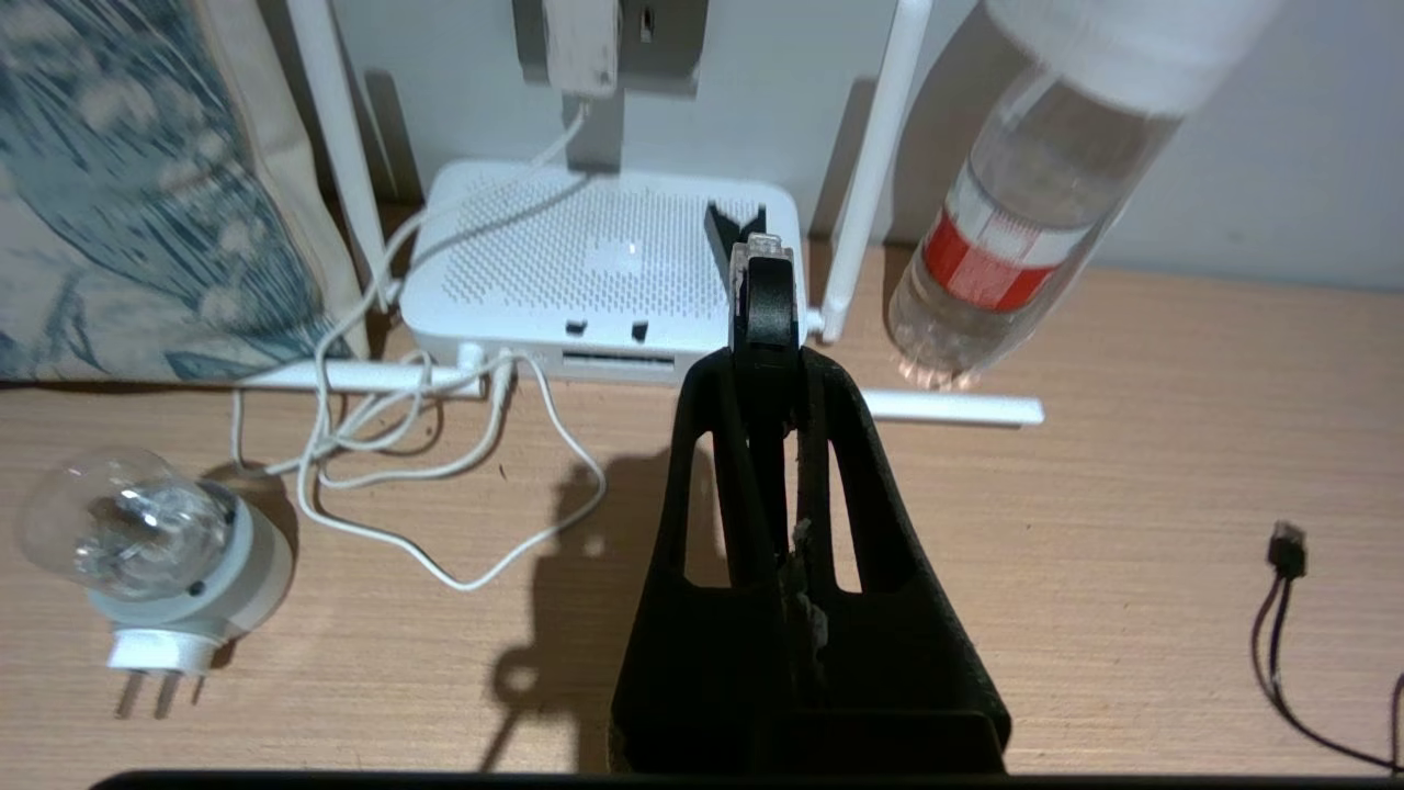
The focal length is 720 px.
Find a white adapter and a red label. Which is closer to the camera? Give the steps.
White adapter: at (592, 80), depth: about 29.7 cm
Red label: at (992, 283), depth: about 32.8 cm
Depths: 29.7 < 32.8
Answer: white adapter
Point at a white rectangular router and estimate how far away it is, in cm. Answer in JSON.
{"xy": [567, 272], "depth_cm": 36.0}
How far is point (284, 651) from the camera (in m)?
0.289
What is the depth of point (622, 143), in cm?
38.5
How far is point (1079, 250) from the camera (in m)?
0.313
